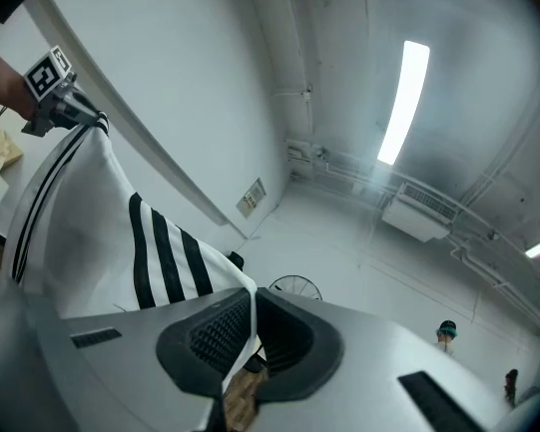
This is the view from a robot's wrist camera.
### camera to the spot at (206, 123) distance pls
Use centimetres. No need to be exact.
121 cm

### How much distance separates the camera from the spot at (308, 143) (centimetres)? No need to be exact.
218 cm

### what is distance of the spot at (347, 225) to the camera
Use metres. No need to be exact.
2.58 m

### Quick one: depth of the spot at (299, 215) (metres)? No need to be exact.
2.87 m

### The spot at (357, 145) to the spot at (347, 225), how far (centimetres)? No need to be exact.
136 cm

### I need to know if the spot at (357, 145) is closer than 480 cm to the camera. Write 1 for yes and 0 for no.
1

